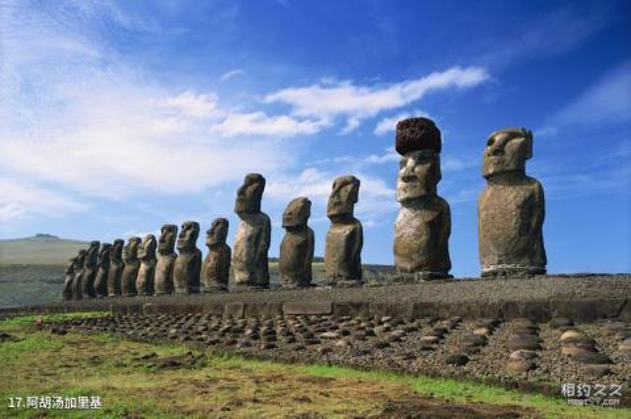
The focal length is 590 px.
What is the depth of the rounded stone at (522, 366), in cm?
462.5
